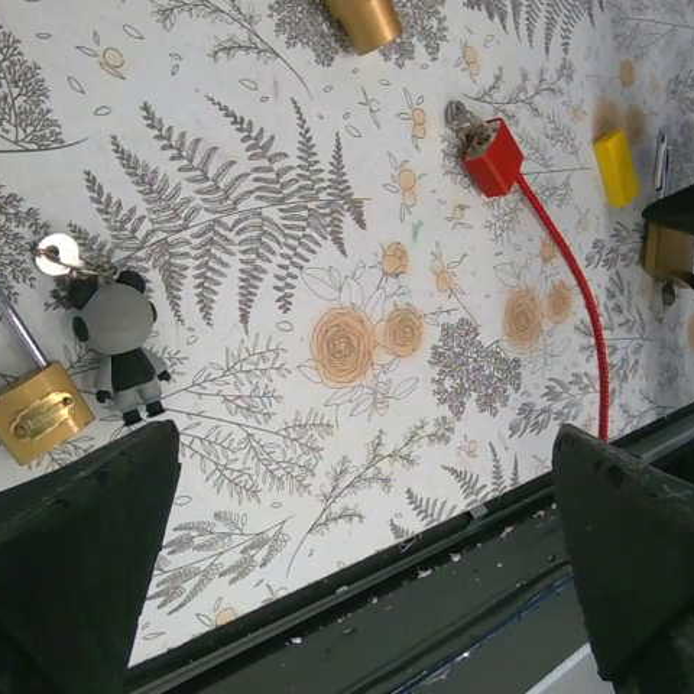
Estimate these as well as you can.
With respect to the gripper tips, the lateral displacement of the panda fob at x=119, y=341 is 0.090 m left.
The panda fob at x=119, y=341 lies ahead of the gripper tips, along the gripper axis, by 0.068 m.
